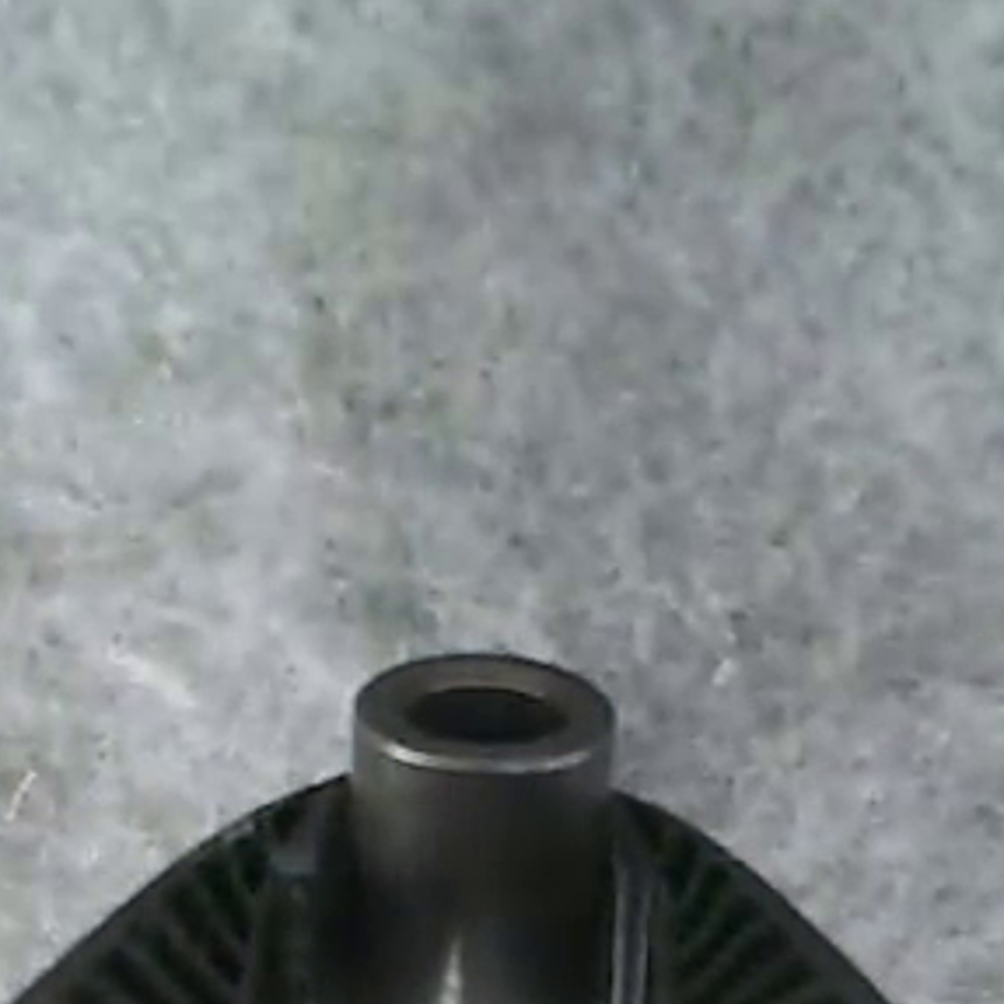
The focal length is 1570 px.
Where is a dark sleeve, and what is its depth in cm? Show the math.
Location: (474, 949)
Edges: (343, 917), (612, 923)
Apparent size = √((612 − 343)² + (923 − 917)²) = 269 px
Physical size ≈ 2.0 cm
Depth = focal length × physical size ÷ apparent size = 1570 × 2.0 ÷ 269 = 11.7 cm
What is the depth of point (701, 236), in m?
0.12
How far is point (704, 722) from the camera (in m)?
0.14
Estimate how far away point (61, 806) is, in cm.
14.1
